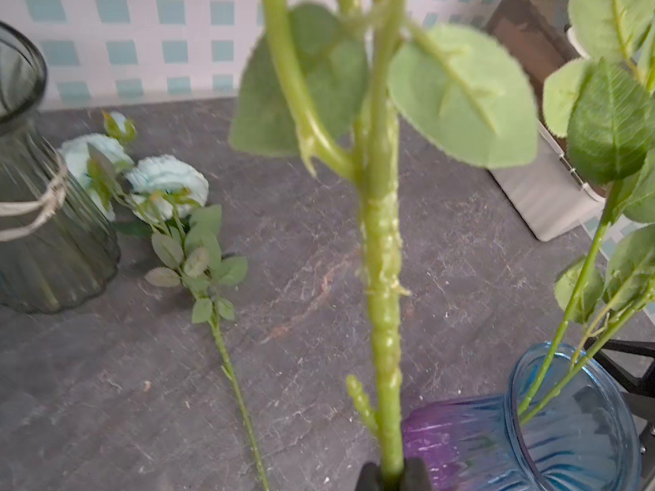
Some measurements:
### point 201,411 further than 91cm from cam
No

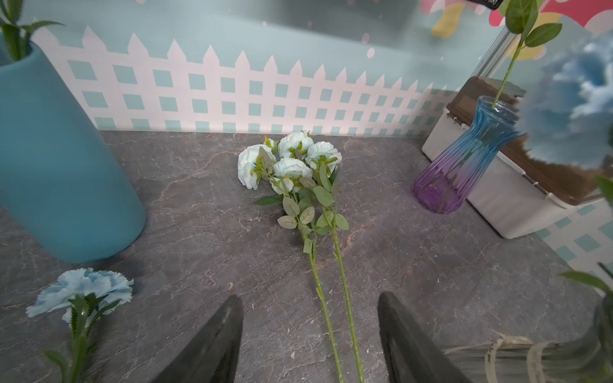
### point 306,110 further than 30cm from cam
Yes

